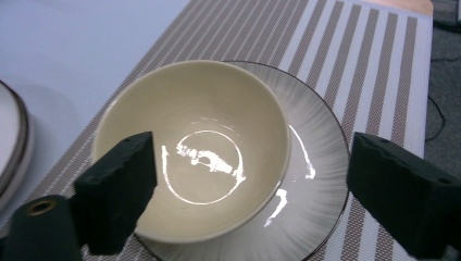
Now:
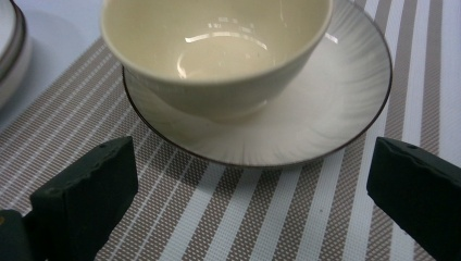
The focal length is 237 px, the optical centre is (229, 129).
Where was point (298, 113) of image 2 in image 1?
[271, 212]
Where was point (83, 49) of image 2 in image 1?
[81, 129]
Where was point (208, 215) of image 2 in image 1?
out of view
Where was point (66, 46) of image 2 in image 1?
[66, 125]
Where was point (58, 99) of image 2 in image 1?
[58, 185]
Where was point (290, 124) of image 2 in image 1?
[263, 224]
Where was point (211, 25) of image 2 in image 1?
[196, 121]
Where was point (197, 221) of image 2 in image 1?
out of view
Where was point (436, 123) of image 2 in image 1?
hidden
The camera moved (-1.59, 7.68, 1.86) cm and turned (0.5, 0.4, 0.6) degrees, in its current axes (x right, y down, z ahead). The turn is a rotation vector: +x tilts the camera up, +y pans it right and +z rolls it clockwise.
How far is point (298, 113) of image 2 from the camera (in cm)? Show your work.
In image 1: (271, 212)
Lens distortion: small
Without the rotation = (271, 212) rotated by (-0.5, -0.4, -0.6) degrees = (270, 214)
Shift in y = 214 - 113 = 101 px
Pixels from centre = 214 - 129 = 85 px
Depth = (focal length · move down - pixels from centre · move ahead) / shift = (237 · 7.68 - 85 · 1.86) / 101 = (1820.16 - 158.1) / 101 = 1662.06 / 101 = 16.5 cm
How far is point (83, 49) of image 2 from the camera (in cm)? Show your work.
In image 1: (81, 129)
Lens distortion: small
Without the rotation = (81, 129) rotated by (-0.5, -0.4, -0.6) degrees = (79, 133)
Shift in y = 133 - 49 = 84 px
Pixels from centre = 133 - 129 = 4 px
Depth = (focal length · move down - pixels from centre · move ahead) / shift = (237 · 7.68 - 4 · 1.86) / 84 = (1820.16 - 7.44) / 84 = 1812.72 / 84 = 21.6 cm
